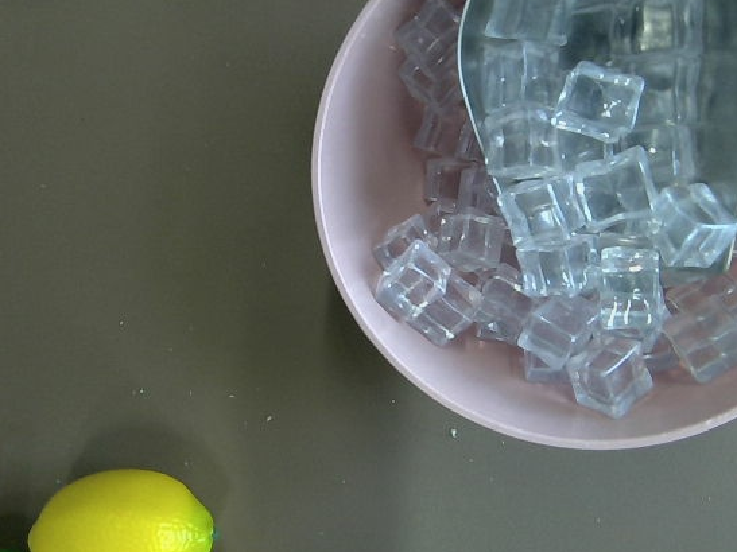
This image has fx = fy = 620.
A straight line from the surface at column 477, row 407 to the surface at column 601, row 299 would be 61 millimetres long.
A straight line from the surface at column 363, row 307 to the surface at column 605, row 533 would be 195 millimetres long.
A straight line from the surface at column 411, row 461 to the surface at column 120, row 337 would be 175 millimetres long.
